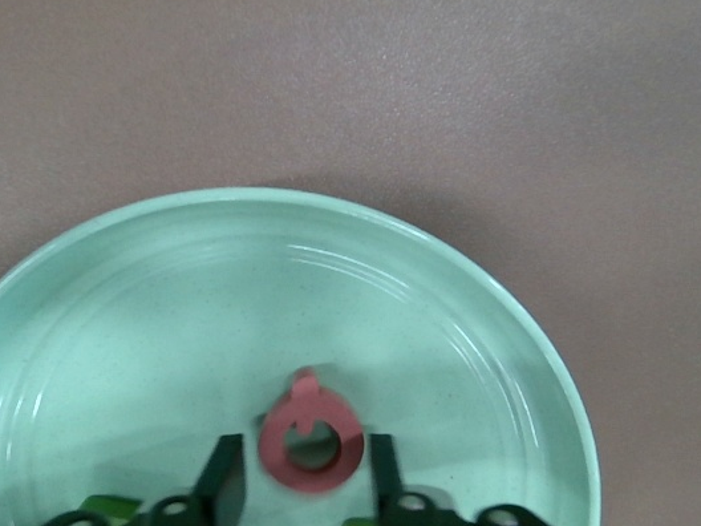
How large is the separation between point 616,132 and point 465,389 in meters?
0.089

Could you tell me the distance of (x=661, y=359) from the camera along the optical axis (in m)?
0.166

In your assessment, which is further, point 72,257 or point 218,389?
point 218,389

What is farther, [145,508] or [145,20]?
[145,508]

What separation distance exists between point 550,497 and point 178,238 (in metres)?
0.134

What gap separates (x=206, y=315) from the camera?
15.4 centimetres

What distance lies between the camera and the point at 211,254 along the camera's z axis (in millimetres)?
148

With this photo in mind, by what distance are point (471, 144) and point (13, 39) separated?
13.5cm

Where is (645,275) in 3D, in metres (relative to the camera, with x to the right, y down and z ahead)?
(0.092, 0.004, 0.161)

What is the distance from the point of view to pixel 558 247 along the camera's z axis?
159 mm

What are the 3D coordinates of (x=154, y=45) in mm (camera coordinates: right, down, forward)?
(-56, -62, 145)

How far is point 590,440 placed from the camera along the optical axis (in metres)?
0.141

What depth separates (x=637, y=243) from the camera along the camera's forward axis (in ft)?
0.522

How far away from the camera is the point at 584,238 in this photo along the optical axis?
158mm

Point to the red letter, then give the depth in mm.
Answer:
(312,438), 162 mm

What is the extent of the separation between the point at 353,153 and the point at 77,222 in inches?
3.38

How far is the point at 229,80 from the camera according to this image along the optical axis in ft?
0.484
